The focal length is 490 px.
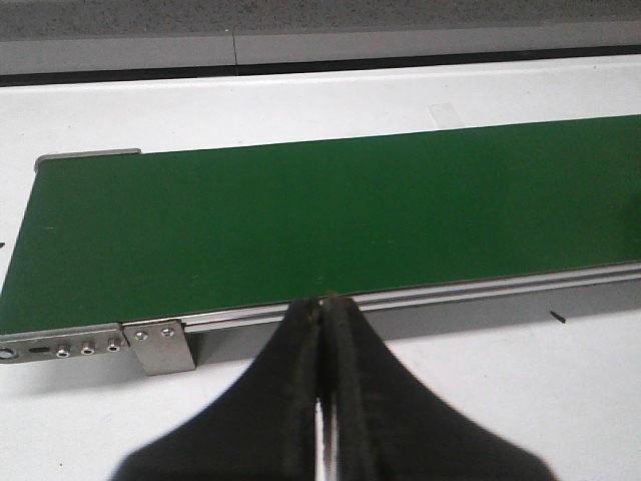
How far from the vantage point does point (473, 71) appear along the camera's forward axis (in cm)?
60.4

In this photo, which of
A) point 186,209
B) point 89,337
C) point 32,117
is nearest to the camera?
point 89,337

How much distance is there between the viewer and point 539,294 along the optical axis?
402 millimetres

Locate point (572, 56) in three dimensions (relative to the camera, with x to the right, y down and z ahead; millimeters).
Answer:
(322, -207, 635)

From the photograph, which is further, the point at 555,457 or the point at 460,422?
the point at 555,457

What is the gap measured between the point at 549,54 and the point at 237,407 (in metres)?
0.68

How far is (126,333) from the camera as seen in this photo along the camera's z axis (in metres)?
0.30

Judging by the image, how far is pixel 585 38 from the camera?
61.7cm

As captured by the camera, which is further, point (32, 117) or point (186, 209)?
point (32, 117)

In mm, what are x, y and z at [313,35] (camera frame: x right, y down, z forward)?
(-8, -207, 558)

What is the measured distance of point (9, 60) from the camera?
53.3 centimetres

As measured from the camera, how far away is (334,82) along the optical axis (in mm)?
579

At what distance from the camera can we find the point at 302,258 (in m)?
0.33

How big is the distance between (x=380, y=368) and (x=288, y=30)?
1.702 feet

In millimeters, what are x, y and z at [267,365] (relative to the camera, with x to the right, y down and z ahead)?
(-9, 25, 84)

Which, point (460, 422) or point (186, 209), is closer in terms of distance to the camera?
point (460, 422)

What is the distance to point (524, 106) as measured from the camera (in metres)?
0.56

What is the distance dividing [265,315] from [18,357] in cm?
14.7

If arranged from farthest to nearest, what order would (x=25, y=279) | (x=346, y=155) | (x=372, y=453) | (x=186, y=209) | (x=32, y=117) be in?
(x=32, y=117)
(x=346, y=155)
(x=186, y=209)
(x=25, y=279)
(x=372, y=453)

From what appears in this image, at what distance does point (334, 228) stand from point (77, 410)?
21.0 centimetres

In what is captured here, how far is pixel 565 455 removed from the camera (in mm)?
321

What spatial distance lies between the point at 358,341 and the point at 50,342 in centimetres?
26.3

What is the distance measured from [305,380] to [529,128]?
16.06 inches
